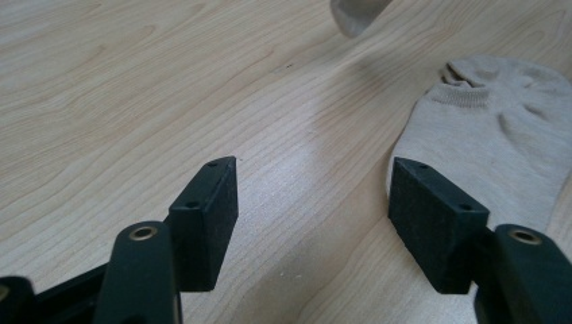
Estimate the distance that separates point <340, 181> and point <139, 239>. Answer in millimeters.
111 mm
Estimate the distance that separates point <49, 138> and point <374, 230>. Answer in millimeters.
193 mm
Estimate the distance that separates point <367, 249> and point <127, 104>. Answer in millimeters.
170 mm
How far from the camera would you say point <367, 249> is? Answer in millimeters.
138 mm
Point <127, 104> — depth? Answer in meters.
0.189 m
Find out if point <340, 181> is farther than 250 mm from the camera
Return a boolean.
false
